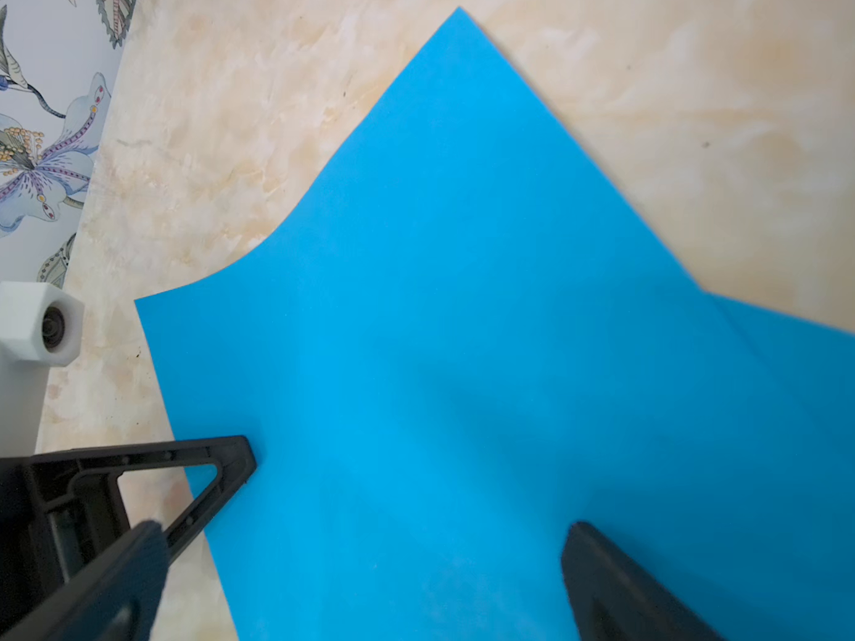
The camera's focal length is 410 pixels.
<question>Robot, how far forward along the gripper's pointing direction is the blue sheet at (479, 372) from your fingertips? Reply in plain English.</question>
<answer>The blue sheet at (479, 372) lies ahead of the gripper tips, along the gripper axis, by 36 mm.</answer>
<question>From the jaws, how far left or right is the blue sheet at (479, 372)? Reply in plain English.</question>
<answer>The side offset from the fingertips to the blue sheet at (479, 372) works out to 31 mm right.</answer>
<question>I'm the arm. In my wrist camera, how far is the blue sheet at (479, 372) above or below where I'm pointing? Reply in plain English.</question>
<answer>According to the wrist camera, the blue sheet at (479, 372) sits relative to the claw's center line at 23 mm up.</answer>
